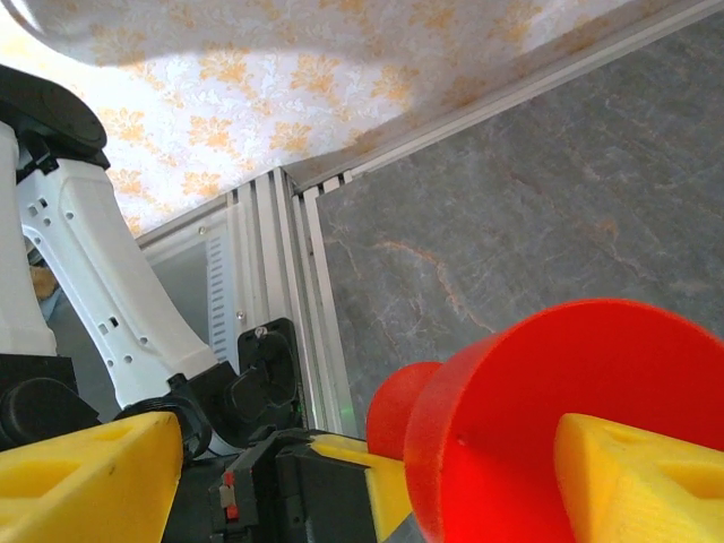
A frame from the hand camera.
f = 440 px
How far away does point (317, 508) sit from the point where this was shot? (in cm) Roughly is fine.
roughly 21 centimetres
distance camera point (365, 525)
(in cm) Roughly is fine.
roughly 21 centimetres
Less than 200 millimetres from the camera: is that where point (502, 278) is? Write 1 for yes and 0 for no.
0
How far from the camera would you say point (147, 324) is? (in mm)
roughly 324 millimetres
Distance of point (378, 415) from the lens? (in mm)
roughly 239 millimetres
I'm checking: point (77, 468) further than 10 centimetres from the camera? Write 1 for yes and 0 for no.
0
